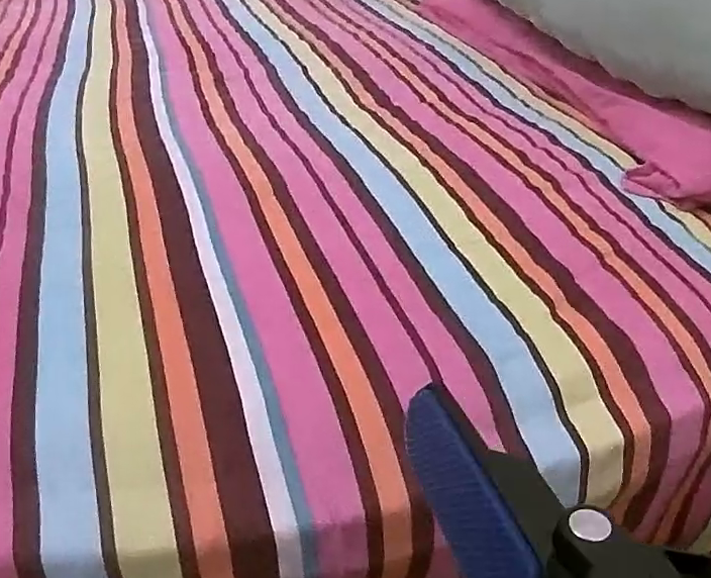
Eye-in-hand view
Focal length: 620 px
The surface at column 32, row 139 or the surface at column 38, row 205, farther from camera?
The surface at column 32, row 139.
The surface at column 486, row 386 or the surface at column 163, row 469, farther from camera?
The surface at column 486, row 386.
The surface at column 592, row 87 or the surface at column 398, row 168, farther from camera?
The surface at column 592, row 87.
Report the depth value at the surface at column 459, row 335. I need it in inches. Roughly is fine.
16 in.
